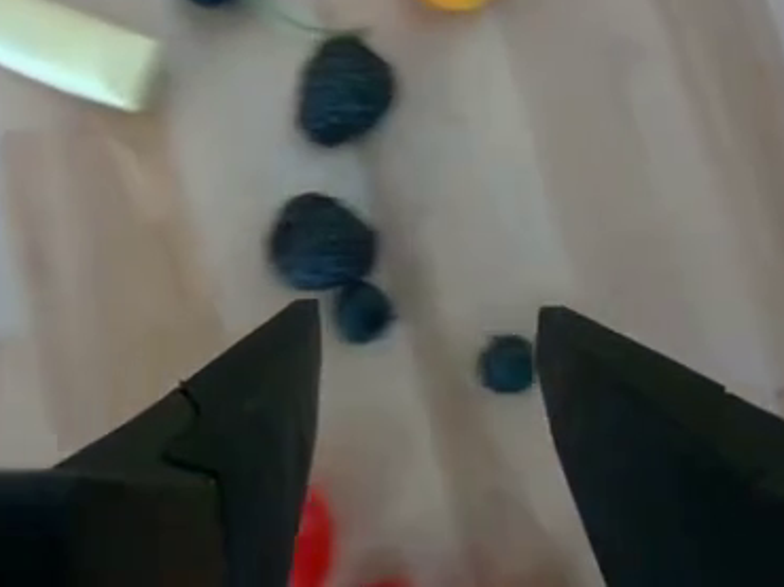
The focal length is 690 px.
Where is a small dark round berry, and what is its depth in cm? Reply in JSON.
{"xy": [505, 365], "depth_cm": 16.9}
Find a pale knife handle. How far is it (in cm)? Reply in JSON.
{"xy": [30, 34], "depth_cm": 16.1}
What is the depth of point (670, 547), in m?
0.069
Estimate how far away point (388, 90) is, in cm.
16.4
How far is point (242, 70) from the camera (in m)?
0.176
